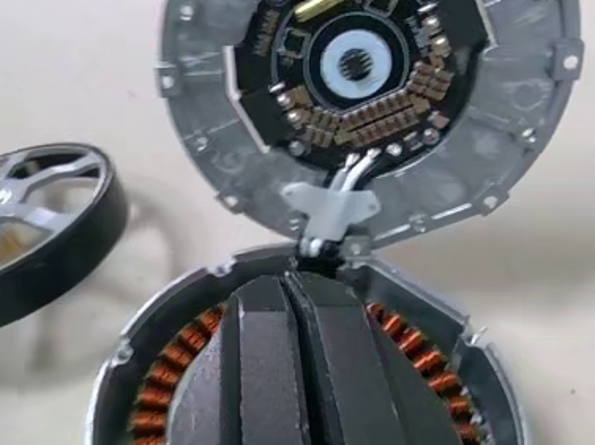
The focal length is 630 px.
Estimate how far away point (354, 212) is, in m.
0.15
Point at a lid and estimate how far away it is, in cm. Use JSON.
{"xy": [371, 48], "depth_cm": 14.0}
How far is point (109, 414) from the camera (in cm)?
14.4
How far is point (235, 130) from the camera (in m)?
0.15
